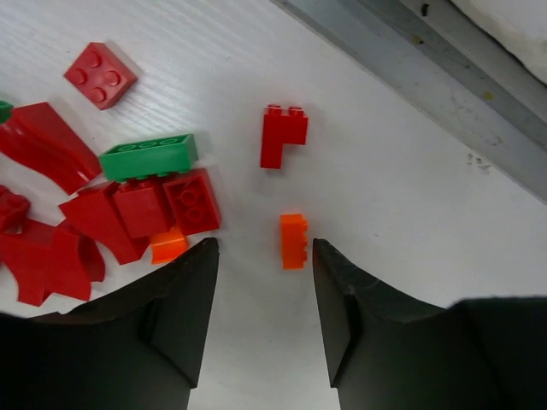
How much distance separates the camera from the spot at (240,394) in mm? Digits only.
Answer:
193
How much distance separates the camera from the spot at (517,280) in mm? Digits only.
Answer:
167
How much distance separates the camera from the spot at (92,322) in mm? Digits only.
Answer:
56
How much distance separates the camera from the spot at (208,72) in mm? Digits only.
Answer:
122
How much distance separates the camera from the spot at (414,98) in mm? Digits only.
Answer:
144
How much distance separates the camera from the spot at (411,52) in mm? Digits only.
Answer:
138
